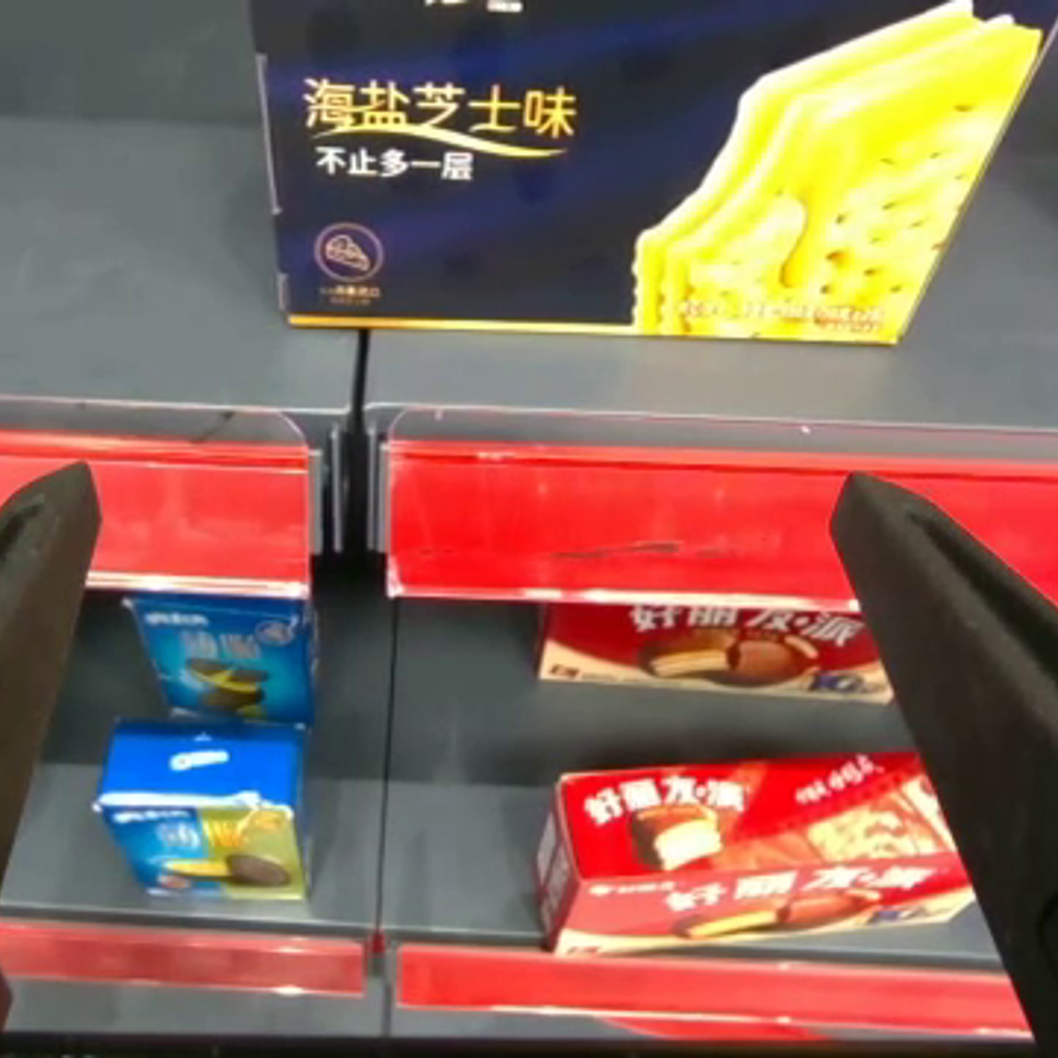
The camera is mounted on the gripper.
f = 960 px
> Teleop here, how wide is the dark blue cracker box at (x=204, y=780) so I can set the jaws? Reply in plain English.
roughly 9.8 centimetres
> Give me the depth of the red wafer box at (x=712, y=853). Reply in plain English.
The depth is 47.0 centimetres.
